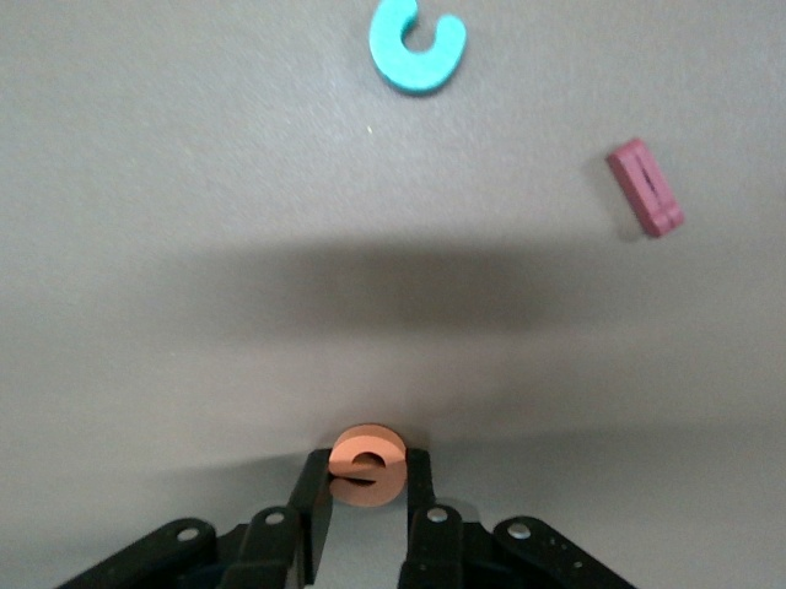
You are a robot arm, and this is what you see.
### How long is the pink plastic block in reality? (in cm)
about 2.8 cm

